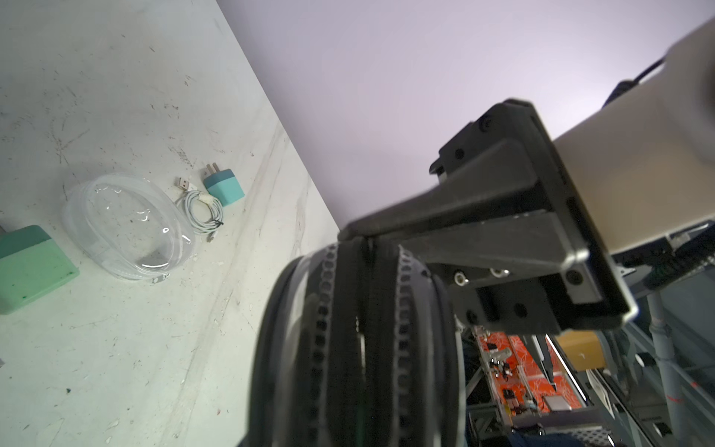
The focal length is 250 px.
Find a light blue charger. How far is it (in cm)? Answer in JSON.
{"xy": [224, 187], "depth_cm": 37.3}
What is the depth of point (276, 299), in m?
0.068
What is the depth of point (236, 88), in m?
0.539
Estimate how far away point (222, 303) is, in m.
0.332
